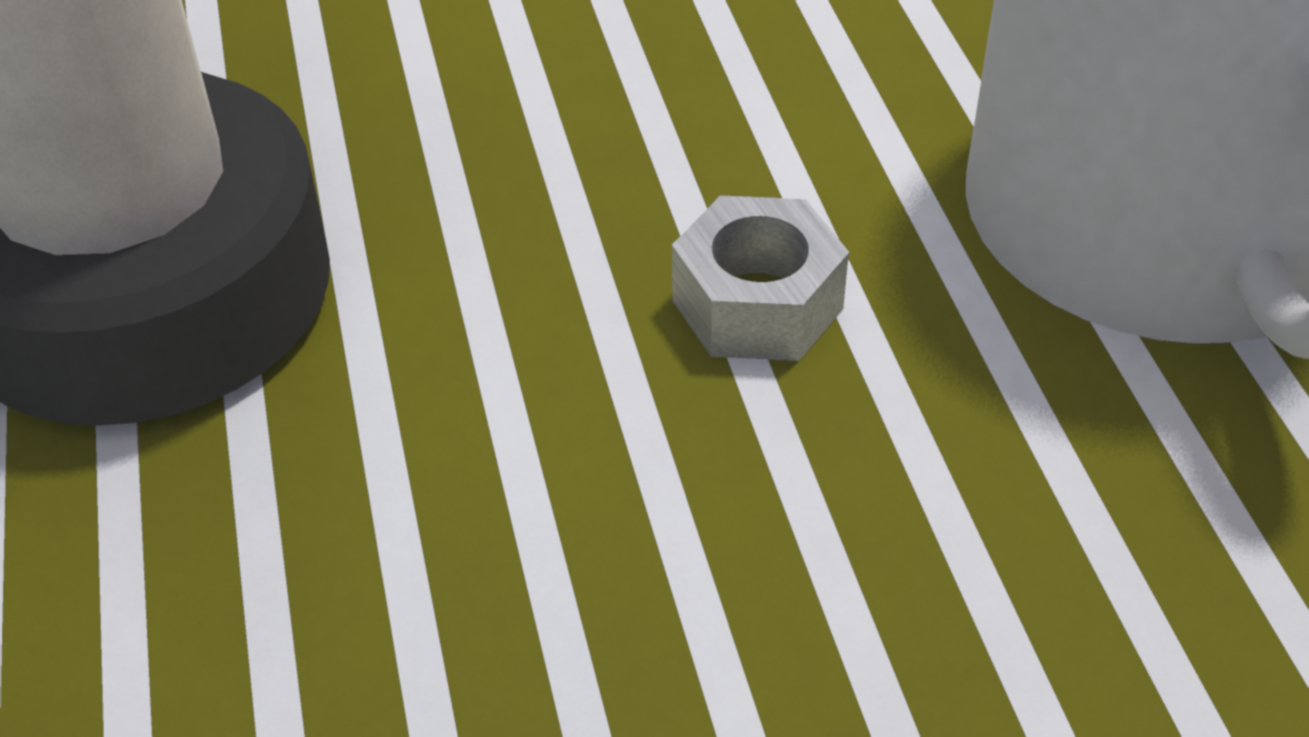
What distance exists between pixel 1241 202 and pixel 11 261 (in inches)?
9.39

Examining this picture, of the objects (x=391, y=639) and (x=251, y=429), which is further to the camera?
(x=251, y=429)

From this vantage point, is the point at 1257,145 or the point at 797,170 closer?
the point at 1257,145

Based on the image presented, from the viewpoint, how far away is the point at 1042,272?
0.36 m

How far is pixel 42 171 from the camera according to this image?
30.8 cm

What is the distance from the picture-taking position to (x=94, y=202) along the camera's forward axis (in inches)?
12.38

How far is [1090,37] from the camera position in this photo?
31.2 centimetres

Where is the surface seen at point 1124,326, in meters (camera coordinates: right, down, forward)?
(0.099, -0.009, 0.352)

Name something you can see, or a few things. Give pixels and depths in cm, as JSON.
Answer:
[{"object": "nut", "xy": [765, 250], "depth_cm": 36.2}]

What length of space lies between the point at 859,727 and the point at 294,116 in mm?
211

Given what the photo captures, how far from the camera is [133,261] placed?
322 mm

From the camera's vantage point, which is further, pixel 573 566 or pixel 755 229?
pixel 755 229

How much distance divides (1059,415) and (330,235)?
0.544ft

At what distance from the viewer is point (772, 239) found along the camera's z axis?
0.36 meters

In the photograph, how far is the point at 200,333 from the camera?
0.33 meters

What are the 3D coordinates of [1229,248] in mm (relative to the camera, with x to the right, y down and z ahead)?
(114, -24, 331)

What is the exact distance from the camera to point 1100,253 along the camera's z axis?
342 mm

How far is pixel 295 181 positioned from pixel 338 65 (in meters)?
0.09
